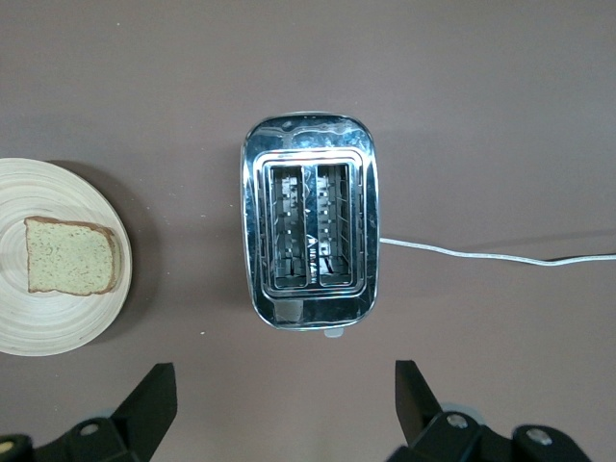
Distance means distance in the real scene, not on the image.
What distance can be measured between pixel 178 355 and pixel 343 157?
17.38 inches

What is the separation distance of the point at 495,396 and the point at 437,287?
23.2 cm

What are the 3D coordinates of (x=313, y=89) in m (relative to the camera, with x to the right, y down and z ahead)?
(0.005, -0.217, 0.567)

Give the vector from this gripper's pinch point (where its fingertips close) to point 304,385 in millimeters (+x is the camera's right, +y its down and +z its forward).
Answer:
(1, 203, 473)

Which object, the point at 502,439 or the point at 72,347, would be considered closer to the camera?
the point at 502,439

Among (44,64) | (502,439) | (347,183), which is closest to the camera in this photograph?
(502,439)

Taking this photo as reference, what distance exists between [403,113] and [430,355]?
1.333 feet

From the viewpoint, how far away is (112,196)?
58.2cm

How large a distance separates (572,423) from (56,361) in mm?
909

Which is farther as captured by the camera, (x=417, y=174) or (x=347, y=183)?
(x=417, y=174)

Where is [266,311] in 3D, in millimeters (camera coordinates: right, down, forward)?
(-51, 91, 430)

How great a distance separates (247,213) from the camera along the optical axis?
1.354 ft

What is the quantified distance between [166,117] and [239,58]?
0.142 meters

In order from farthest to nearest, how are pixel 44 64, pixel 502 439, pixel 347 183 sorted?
pixel 44 64, pixel 347 183, pixel 502 439

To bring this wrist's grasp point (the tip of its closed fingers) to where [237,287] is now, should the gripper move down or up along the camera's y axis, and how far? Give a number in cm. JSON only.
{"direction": "down", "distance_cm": 2.9}

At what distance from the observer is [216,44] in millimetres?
552

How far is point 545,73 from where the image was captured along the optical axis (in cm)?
57.7

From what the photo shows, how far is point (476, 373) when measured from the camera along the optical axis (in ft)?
2.119

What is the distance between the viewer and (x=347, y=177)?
419 millimetres

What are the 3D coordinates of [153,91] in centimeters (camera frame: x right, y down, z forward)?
(-23.7, -21.3, 55.9)

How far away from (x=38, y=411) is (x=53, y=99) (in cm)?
51.3

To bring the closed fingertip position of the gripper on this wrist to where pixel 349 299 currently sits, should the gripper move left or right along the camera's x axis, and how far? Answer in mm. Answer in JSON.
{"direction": "right", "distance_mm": 57}

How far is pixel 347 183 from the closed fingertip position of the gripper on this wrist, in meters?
0.286

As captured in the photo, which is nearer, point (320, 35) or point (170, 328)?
point (320, 35)

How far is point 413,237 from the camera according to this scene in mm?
605

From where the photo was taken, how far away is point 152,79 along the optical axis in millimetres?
556

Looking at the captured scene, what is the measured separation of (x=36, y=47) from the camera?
0.544 meters
